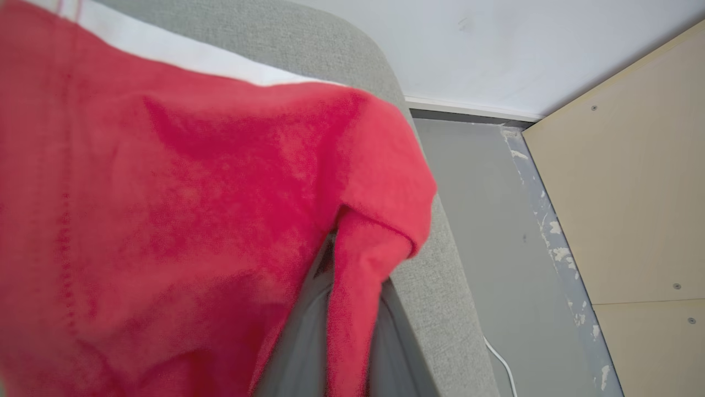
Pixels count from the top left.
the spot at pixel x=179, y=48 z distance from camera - 7.0 inches.
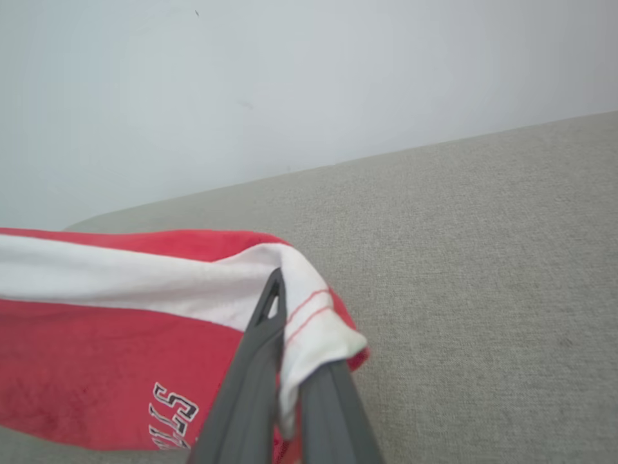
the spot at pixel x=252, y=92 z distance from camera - 23.2 inches.
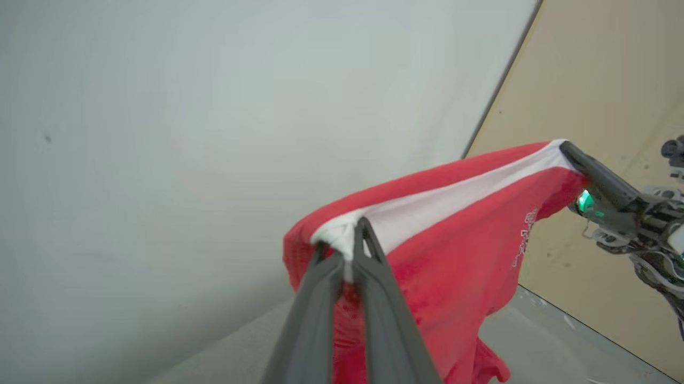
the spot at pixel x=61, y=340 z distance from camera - 13.2 inches.
